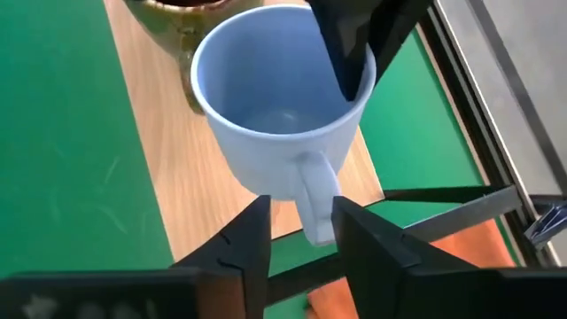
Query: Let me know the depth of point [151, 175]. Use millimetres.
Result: About 246 mm from the camera.
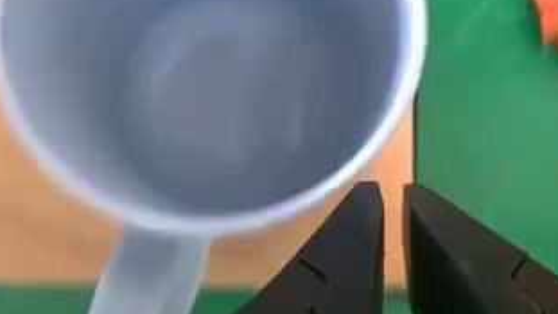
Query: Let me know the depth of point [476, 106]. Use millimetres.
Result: About 251 mm from the camera.
